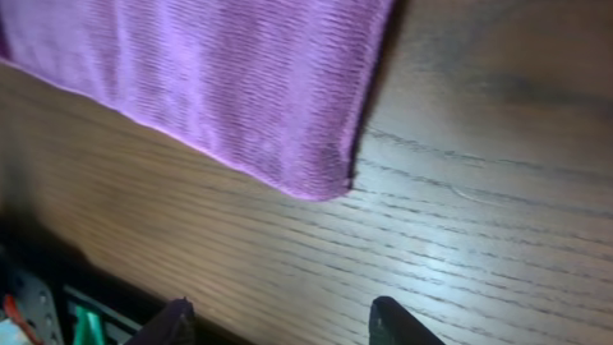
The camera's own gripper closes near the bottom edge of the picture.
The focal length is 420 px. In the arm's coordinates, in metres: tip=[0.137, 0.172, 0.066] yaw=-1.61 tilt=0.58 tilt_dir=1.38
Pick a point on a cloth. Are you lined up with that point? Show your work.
Cloth: at (217, 40)
Going straight down, the gripper lands at: (393, 208)
Offset right in the image ≈ -0.078 m
Offset up in the image ≈ 0.061 m
Image right, in the arm's axes = (cos(yaw), sin(yaw)) = (cos(-1.61), sin(-1.61)) = (-0.039, -0.999)
Image up, in the arm's axes = (-sin(yaw), cos(yaw)) = (0.999, -0.039)
Move = offset right * image right + offset up * image up = -0.078 * (-0.039, -0.999) + 0.061 * (0.999, -0.039) = (0.064, 0.076) m
Goal = tip + move = (0.137, 0.172) + (0.064, 0.076) = (0.201, 0.248) m
Distance to move = sqrt(0.064^2 + 0.076^2) = 0.099 m
Lined up (within 0.02 m)? 0.099 >= 0.02, so no
